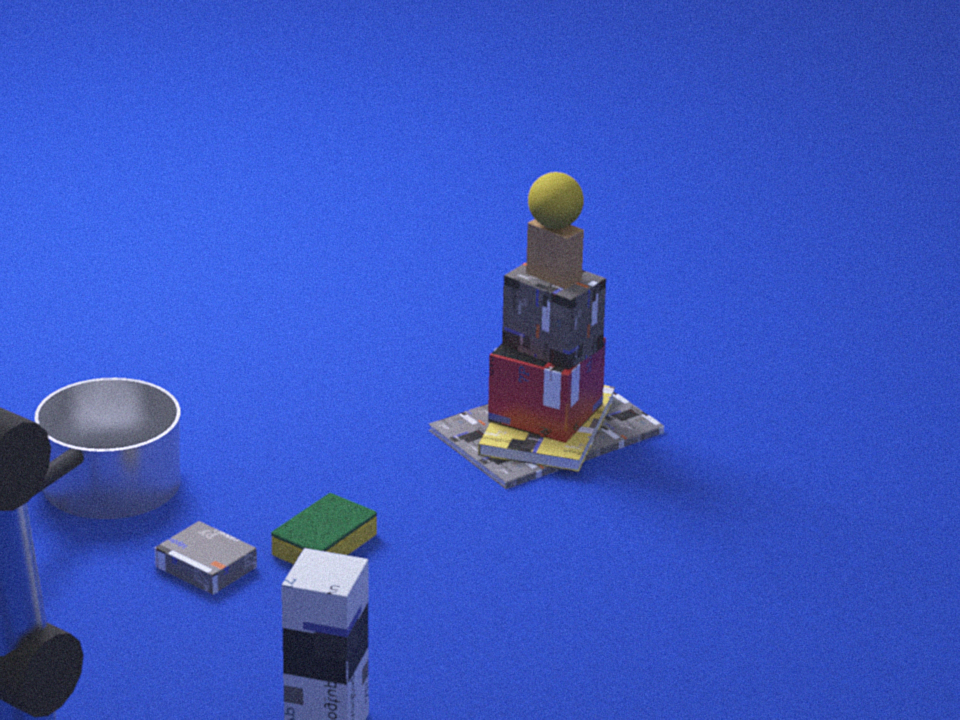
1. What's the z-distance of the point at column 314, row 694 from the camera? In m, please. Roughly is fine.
2.9 m
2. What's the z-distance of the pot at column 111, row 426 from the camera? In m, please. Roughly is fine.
3.5 m
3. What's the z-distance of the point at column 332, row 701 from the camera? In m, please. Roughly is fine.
2.9 m
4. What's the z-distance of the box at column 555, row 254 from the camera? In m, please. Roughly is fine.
3.4 m
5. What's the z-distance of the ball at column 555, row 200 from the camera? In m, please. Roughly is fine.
3.3 m
